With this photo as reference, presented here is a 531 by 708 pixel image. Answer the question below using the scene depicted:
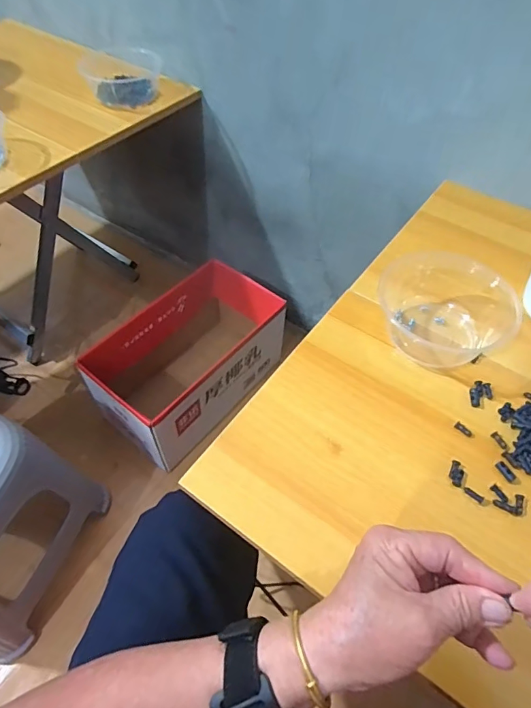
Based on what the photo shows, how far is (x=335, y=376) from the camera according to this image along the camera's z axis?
0.448 m

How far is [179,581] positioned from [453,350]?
0.343 meters

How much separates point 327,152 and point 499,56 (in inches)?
10.87

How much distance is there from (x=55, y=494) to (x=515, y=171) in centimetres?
79.8

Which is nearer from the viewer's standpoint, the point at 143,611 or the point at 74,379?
the point at 143,611

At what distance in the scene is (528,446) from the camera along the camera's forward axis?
1.295 feet

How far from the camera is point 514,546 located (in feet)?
1.153

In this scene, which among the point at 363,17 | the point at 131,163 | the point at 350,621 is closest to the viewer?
the point at 350,621

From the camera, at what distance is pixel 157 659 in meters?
0.259

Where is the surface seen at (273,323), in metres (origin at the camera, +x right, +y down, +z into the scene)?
(0.016, -0.062, 0.901)

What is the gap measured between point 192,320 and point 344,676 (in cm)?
82.2

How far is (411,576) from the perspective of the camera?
24.1 centimetres

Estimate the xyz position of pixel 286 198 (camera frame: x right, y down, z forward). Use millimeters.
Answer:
(40, -299, 851)

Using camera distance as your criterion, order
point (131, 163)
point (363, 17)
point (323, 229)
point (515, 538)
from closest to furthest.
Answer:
point (515, 538), point (363, 17), point (323, 229), point (131, 163)

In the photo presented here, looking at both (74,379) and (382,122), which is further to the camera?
(74,379)

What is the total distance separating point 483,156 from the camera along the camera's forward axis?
60.0 cm

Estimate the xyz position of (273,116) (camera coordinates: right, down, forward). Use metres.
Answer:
(0.013, -0.408, 0.759)

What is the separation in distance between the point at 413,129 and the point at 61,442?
34.80 inches

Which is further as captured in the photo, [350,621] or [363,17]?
[363,17]

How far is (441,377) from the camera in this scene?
0.443 m

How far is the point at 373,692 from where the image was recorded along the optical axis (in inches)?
26.74

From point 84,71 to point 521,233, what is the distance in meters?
0.759

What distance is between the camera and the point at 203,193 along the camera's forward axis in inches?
40.13
